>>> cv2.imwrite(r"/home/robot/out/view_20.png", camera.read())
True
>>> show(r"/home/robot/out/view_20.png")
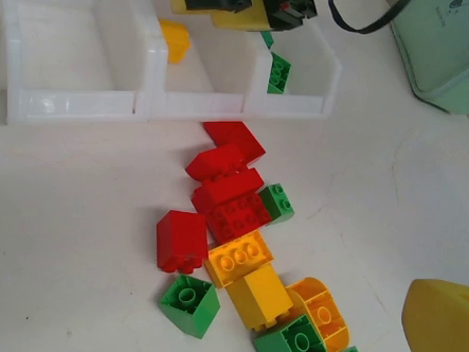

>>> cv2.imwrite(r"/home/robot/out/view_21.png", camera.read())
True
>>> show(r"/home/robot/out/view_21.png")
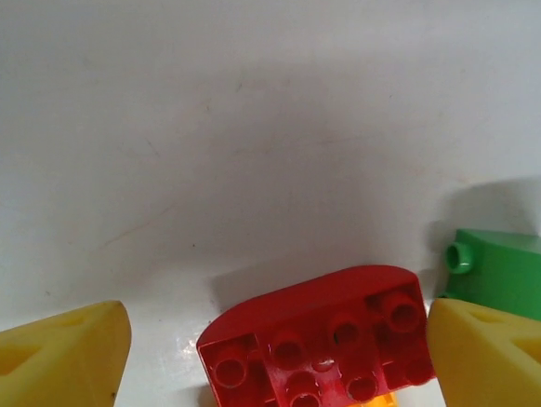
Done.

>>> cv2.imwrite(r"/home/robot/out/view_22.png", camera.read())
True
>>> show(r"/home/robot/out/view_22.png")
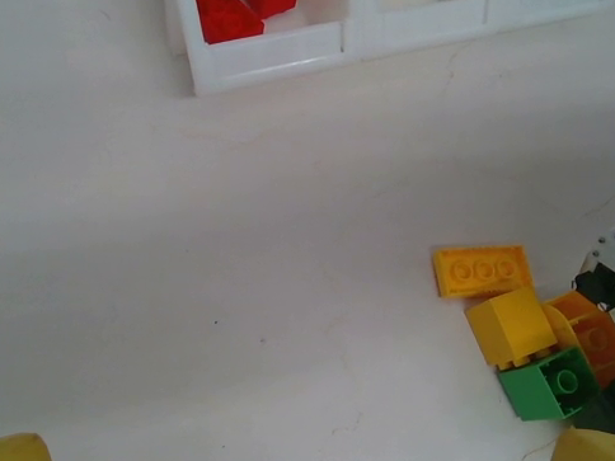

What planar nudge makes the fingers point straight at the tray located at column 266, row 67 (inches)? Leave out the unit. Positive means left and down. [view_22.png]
[+0.8, -2.0]
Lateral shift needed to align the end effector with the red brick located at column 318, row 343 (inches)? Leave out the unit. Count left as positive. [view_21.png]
-0.4
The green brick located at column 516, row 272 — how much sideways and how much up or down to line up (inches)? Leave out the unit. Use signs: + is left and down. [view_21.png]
[-2.4, -0.4]
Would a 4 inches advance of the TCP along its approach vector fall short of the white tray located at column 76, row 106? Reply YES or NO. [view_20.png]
YES
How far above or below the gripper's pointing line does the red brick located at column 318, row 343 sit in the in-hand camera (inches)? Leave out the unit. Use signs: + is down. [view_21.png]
+0.3
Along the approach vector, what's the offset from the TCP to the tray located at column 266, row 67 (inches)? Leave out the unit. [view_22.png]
11.0
